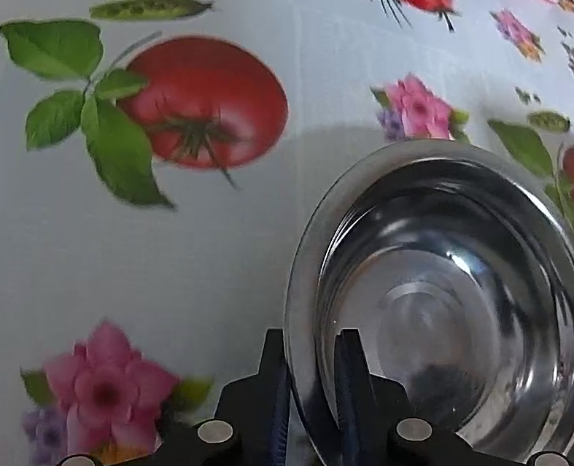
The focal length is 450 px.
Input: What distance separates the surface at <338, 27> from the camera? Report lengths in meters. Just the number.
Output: 0.211
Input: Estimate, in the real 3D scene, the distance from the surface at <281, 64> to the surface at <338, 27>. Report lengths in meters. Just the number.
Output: 0.047
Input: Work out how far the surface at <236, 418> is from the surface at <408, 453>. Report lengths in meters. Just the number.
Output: 0.036
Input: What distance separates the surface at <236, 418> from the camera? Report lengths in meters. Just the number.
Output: 0.086
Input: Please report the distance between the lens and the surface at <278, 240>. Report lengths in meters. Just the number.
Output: 0.157
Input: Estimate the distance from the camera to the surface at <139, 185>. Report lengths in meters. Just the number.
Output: 0.147
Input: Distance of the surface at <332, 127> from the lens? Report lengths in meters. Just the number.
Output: 0.184
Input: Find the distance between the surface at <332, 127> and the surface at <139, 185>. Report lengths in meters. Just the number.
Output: 0.083
